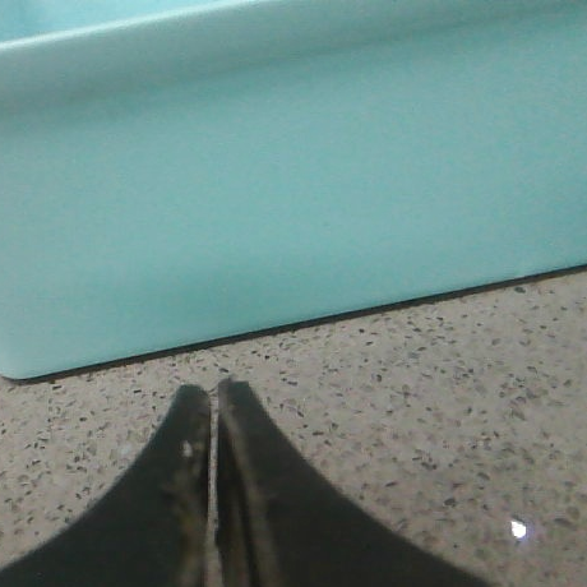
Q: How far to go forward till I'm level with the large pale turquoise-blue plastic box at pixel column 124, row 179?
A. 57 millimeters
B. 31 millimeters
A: A
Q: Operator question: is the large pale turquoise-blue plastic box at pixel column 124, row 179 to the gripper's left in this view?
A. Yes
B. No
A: A
